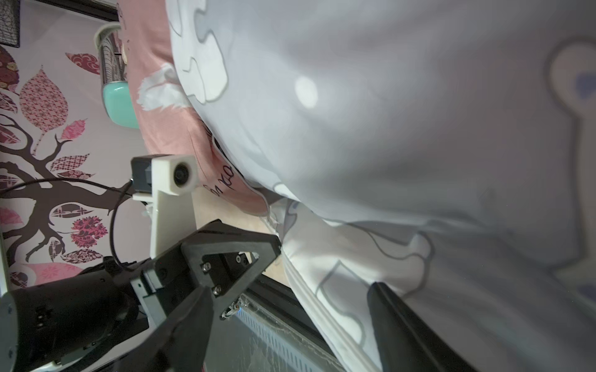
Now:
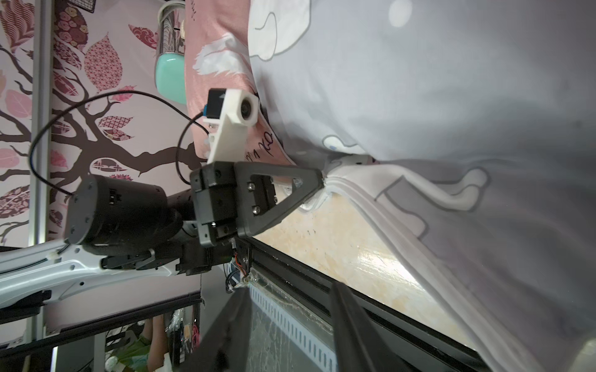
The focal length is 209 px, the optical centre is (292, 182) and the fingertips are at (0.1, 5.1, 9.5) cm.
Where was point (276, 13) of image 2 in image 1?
[197, 60]
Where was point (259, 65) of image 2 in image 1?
[198, 105]
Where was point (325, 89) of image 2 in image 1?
[259, 144]
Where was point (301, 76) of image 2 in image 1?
[237, 125]
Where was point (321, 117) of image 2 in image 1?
[266, 166]
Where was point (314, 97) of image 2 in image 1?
[253, 148]
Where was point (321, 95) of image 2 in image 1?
[258, 148]
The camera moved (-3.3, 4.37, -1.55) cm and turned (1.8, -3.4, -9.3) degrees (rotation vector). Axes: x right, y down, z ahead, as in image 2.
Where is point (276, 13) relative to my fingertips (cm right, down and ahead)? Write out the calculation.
In image 1: (197, 60)
Lens distortion: small, but non-square pixels can throw off triangulation
Estimated depth ~ 17.9 cm
Right of the camera ~ -1.4 cm
Down from the camera ~ -13.5 cm
From the fingertips = (right, down, depth) - fingertips = (-1.4, -13.5, 17.9) - (0.1, 5.1, 9.5) = (-1.5, -18.6, 8.4) cm
Between the fingers? no
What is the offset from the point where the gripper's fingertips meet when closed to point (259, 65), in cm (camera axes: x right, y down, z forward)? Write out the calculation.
In image 1: (198, 105)
Lens distortion: small
With the camera's turn undone = (198, 105) rotated by (-1.8, 3.4, 9.3) degrees = (226, 101)
Disparity in y = 101 - 65 = 36 px
Pixels from centre = 101 - 182 = -81 px
Depth = (focal length * move down - pixels from centre * move ahead) / disparity = (209 * 4.37 - (-81) * (-1.55)) / 36 = (913.33 - 125.55) / 36 = 787.78 / 36 = 21.9 cm
Right of the camera ~ -3.4 cm
Down from the camera ~ -11.4 cm
From the fingertips = (right, down, depth) - fingertips = (-3.4, -11.4, 21.9) - (0.1, 5.1, 9.5) = (-3.5, -16.5, 12.4) cm
Between the fingers? no
